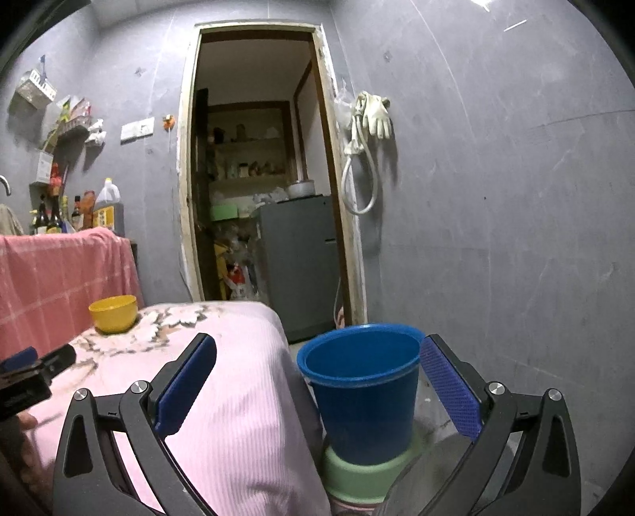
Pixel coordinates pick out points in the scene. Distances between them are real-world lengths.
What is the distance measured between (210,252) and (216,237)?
31.2 centimetres

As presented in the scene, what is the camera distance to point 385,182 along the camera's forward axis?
963mm

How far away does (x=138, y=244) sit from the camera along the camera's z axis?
2.617 feet

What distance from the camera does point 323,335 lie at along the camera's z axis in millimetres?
574

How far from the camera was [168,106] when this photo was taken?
30.36 inches

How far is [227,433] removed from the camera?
177mm

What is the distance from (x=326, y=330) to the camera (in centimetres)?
149.0

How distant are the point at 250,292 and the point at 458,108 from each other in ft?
5.778

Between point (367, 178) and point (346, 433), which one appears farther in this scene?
point (367, 178)

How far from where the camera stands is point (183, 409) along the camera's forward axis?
0.231ft

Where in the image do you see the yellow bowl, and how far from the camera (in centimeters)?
[113, 314], 38.9 centimeters

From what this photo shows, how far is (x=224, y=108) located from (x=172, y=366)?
2575 mm

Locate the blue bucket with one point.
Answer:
[362,385]

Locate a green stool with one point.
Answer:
[356,474]

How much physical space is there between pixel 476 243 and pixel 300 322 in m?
1.090

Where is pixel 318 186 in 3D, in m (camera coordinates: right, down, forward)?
(0.024, -0.606, 1.835)

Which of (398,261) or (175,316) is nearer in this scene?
(175,316)

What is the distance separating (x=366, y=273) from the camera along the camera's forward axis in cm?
110.8

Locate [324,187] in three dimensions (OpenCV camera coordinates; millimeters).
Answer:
(69, -563, 1712)

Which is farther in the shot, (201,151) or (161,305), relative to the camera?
(201,151)
